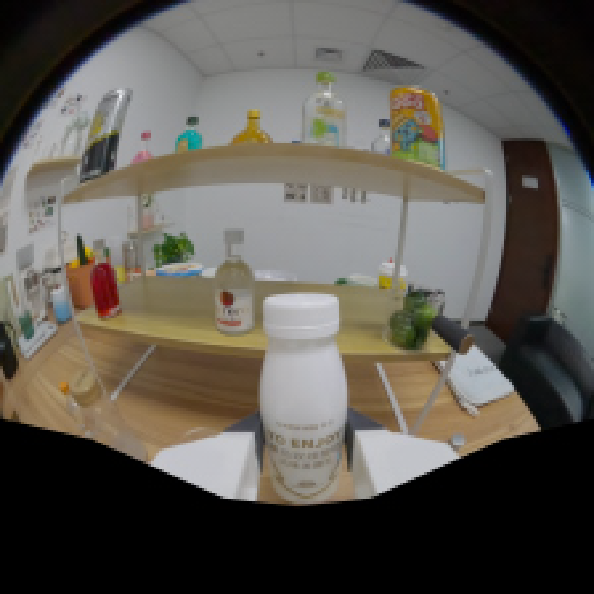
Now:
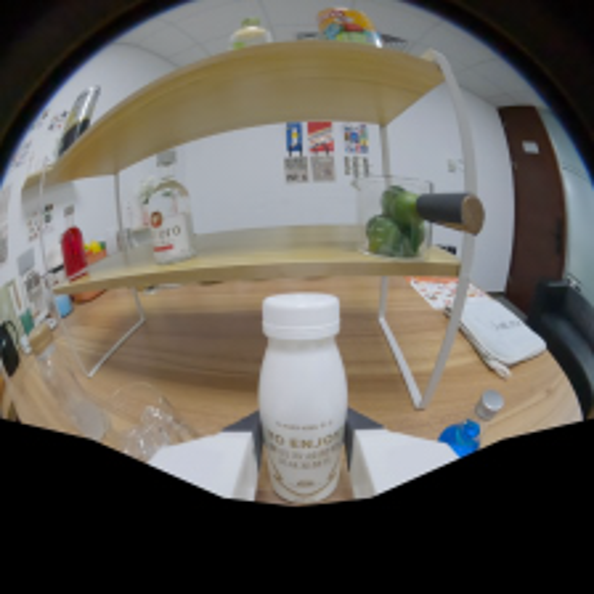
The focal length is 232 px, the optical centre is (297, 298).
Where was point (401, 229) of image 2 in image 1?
[416, 331]
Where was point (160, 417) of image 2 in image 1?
hidden
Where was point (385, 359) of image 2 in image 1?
[379, 398]
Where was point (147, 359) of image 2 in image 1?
[171, 388]
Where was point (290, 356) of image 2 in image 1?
moved
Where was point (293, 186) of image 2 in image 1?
[290, 205]
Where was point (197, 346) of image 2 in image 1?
[219, 378]
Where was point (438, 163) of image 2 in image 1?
hidden
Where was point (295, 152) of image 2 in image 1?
hidden
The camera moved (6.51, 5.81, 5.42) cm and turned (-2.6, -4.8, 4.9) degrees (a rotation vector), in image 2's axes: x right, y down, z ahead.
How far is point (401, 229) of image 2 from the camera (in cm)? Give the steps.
Match in image 1: (416, 331)
Lens distortion: too large to triangulate
Depth: about 13.3 cm
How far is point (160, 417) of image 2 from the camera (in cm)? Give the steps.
Match in image 1: hidden, so can't triangulate
Depth: about 14.7 cm
